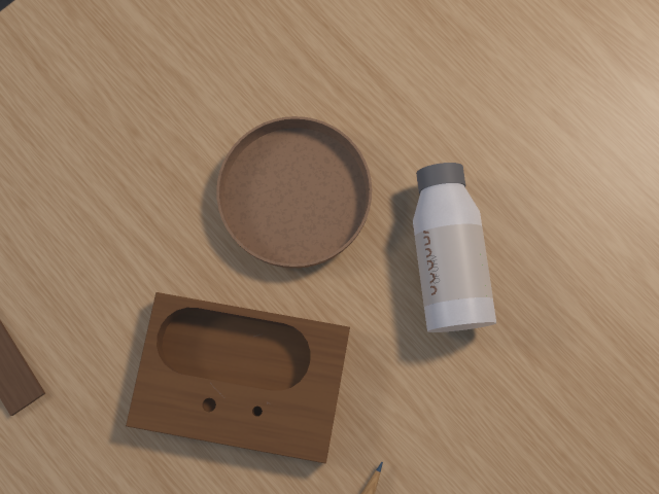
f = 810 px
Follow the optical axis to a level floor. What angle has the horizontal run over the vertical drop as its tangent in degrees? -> 12
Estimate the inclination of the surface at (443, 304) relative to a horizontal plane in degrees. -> 35
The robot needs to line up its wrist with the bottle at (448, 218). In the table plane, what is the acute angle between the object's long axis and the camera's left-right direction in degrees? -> 84
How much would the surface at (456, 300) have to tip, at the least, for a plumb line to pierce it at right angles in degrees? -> 12
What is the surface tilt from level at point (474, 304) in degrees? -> 16
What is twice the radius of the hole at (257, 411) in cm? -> 0.6
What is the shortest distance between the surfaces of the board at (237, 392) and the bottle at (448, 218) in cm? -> 4.7
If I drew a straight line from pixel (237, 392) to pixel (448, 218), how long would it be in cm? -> 16.6
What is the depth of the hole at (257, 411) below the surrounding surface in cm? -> 1.1
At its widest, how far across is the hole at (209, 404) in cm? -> 0.8
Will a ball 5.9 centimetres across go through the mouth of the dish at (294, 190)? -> Yes
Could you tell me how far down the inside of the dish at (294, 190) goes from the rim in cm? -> 1.3
